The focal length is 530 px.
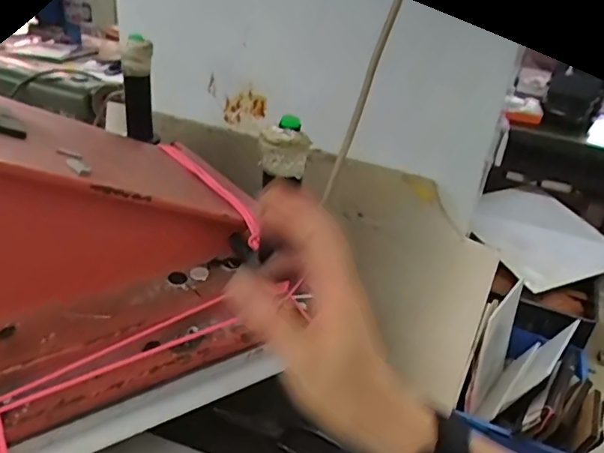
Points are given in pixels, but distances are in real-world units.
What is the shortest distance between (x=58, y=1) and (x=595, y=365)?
113.25 inches

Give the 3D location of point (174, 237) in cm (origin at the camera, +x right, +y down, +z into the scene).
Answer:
(-11.6, 1.0, 48.7)

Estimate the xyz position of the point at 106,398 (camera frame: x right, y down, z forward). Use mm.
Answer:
(-150, 132, 410)

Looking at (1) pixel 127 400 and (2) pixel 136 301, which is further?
(2) pixel 136 301

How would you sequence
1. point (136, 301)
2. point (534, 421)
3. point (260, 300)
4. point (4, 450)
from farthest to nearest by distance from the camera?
point (534, 421), point (136, 301), point (4, 450), point (260, 300)

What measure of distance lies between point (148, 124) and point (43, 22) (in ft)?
6.99

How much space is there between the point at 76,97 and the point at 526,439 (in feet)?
5.02

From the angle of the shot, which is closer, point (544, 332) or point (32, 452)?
point (32, 452)

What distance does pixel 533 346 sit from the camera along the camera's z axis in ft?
7.24

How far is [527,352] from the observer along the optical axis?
2.22 meters

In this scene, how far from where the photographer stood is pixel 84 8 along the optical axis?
7.697 ft

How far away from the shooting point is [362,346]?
31.1 centimetres

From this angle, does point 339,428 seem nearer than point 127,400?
Yes

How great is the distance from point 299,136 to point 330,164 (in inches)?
11.67

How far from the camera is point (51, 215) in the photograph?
413mm

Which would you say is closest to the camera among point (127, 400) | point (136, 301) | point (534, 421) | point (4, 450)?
point (4, 450)

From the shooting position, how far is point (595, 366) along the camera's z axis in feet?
7.94

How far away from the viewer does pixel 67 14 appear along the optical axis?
2.37 metres

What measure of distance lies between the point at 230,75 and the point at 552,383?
1.73 metres

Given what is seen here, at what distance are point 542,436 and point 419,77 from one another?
1.43 metres

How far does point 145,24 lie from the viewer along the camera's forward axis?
813mm

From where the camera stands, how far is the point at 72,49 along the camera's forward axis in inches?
96.67

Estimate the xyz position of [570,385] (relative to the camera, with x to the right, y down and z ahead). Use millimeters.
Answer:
(961, 567, 1912)
